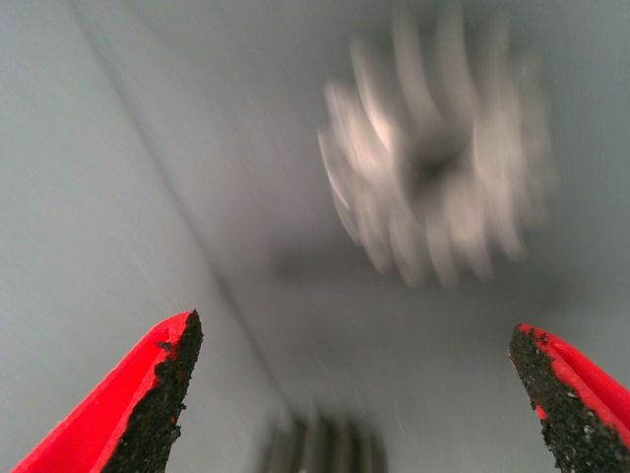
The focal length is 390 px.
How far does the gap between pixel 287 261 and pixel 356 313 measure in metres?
0.028

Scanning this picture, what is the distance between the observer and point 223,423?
5.95 inches

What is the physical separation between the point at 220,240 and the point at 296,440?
0.083 meters

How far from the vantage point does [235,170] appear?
10.4 cm

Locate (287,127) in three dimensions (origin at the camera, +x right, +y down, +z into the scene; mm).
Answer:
(-8, -29, 97)

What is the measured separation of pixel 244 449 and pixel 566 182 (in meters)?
0.151

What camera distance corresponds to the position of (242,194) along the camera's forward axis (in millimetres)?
107

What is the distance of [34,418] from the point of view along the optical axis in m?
0.159

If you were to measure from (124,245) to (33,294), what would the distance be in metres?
0.042

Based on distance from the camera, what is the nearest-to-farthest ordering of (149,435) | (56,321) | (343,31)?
(149,435) → (343,31) → (56,321)

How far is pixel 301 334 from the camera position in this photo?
5.04 inches

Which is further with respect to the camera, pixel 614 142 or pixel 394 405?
pixel 394 405

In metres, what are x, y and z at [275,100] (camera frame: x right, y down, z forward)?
(-0.011, -0.035, 0.094)

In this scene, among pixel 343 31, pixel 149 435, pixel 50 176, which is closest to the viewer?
pixel 149 435

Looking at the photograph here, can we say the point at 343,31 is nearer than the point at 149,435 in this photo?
No

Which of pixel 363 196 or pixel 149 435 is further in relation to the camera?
pixel 363 196

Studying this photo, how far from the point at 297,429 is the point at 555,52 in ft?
0.469

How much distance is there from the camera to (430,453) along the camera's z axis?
0.150 metres

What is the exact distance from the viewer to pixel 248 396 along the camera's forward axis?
0.471 ft

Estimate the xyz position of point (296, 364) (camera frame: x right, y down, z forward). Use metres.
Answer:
(-0.009, 0.043, 0.134)

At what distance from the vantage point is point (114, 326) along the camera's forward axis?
133 mm

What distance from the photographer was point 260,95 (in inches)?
3.70

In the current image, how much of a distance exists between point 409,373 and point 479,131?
84 millimetres
